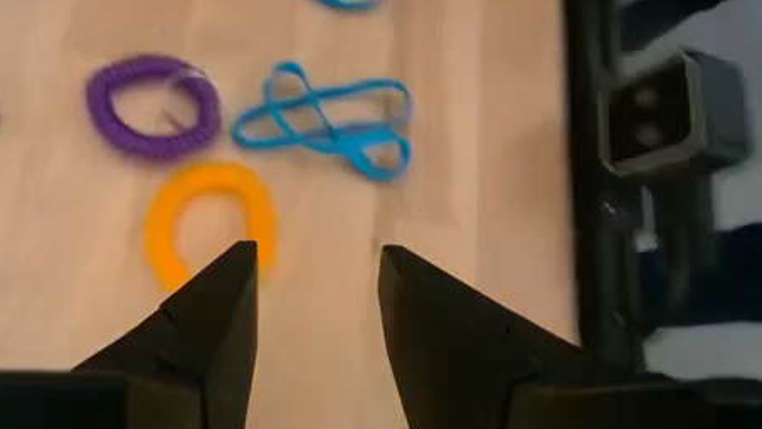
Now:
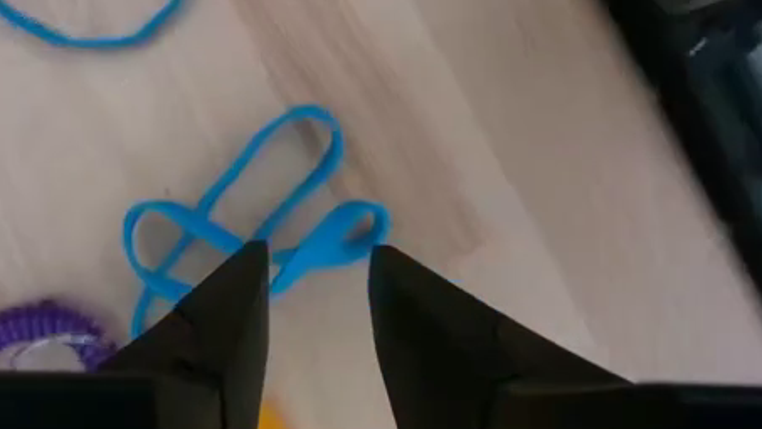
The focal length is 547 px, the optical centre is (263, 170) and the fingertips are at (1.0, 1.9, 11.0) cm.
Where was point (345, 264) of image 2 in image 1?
[367, 176]
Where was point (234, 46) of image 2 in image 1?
[381, 38]
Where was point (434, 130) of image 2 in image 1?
[453, 148]
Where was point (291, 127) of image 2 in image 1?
[380, 96]
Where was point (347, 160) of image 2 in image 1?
[400, 126]
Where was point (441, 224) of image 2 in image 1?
[430, 198]
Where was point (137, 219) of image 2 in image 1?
[282, 73]
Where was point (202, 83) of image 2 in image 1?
[355, 43]
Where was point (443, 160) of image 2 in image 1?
[449, 166]
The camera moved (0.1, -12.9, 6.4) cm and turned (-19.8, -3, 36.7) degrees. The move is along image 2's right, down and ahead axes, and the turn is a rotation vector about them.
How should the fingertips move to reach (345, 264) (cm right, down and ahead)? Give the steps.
In image 1: (367, 176)
Lens distortion: small
Without the rotation = (367, 176) rotated by (19.8, 3, -36.7) degrees = (323, -89)
Parallax in y = -89 - 264 = -353 px
Pixels from centre = -89 - 170 = -259 px
Depth = (focal length × move down - pixels from centre × move ahead) / parallax = (547 × (-12.9) - (-259) × 6.4) / (-353) = (-7056.3 - (-1657.6)) / (-353) = -5398.7 / (-353) = 15.3 cm
Right of the camera = (x - centre x) × depth / focal length = (345 - 263) × 15.3 / 547 = 2.3 cm
Down from the camera = (y - centre y) × depth / focal length = (264 - 170) × 15.3 / 547 = 2.6 cm
From the fingertips = (right, down, depth) - fingertips = (2.3, 2.6, 15.3) - (1.0, 1.9, 11.0) = (1.3, 0.7, 4.3) cm
If I closed now, would that point be between the fingertips? no
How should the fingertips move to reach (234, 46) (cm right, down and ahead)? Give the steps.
In image 1: (381, 38)
Lens distortion: small
Without the rotation = (381, 38) rotated by (19.8, 3, -36.7) degrees = (245, -246)
Parallax in y = -246 - 46 = -292 px
Pixels from centre = -246 - 170 = -416 px
Depth = (focal length × move down - pixels from centre × move ahead) / parallax = (547 × (-12.9) - (-416) × 6.4) / (-292) = (-7056.3 - (-2662.4)) / (-292) = -4393.9 / (-292) = 15.0 cm
Right of the camera = (x - centre x) × depth / focal length = (234 - 263) × 15.0 / 547 = -0.8 cm
Down from the camera = (y - centre y) × depth / focal length = (46 - 170) × 15.0 / 547 = -3.4 cm
From the fingertips = (right, down, depth) - fingertips = (-0.8, -3.4, 15.0) - (1.0, 1.9, 11.0) = (-1.8, -5.3, 4.0) cm
If I closed now, would that point be between the fingertips? no
